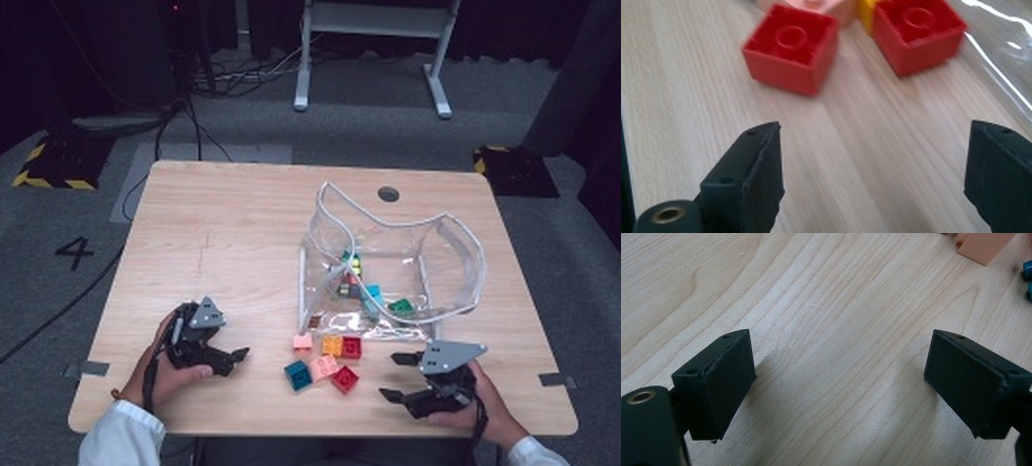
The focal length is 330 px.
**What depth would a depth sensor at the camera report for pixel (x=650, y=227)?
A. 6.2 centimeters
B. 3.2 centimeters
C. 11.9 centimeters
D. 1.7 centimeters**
A.

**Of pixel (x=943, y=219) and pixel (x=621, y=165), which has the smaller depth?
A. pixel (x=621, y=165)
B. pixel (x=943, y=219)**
B.

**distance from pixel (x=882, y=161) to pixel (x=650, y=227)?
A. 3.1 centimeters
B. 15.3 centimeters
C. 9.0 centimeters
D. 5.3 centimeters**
C.

